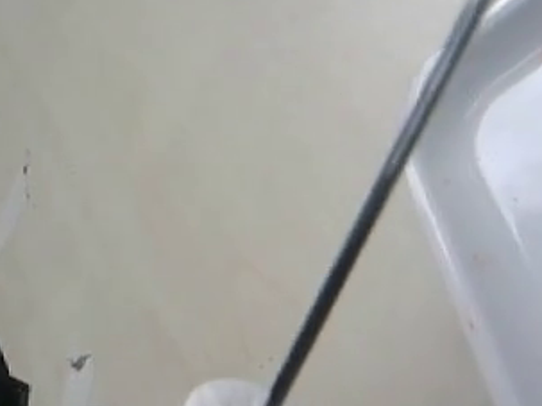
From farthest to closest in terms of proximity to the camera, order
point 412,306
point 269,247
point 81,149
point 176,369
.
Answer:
1. point 81,149
2. point 176,369
3. point 269,247
4. point 412,306

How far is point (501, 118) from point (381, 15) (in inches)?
2.44

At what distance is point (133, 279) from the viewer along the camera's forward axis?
1.186 ft

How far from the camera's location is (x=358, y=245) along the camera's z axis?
0.268 metres

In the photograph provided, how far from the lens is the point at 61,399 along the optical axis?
387 mm

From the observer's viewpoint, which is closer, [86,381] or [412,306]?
[412,306]

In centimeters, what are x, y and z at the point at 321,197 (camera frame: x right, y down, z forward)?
(1.6, -0.2, 28.9)

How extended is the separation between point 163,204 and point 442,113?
14.1 cm

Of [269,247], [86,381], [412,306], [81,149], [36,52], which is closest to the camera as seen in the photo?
[412,306]

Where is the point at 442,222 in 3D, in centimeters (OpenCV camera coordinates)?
(4.7, 0.5, 24.2)

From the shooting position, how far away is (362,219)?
26.7 cm

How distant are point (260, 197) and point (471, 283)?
9.9 cm

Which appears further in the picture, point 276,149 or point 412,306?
point 276,149

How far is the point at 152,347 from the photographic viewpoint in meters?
0.344

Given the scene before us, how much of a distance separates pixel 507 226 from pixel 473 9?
61mm

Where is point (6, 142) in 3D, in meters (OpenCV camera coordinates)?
(-0.138, -0.031, 0.463)

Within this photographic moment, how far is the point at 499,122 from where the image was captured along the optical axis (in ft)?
0.792

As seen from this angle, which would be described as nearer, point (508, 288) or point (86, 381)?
point (508, 288)

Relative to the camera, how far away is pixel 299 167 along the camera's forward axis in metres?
0.300

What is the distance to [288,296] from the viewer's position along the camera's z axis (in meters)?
0.294

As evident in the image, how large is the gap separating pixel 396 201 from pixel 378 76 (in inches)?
1.65

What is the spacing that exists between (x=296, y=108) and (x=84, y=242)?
13.6 centimetres

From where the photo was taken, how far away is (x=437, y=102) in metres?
0.250
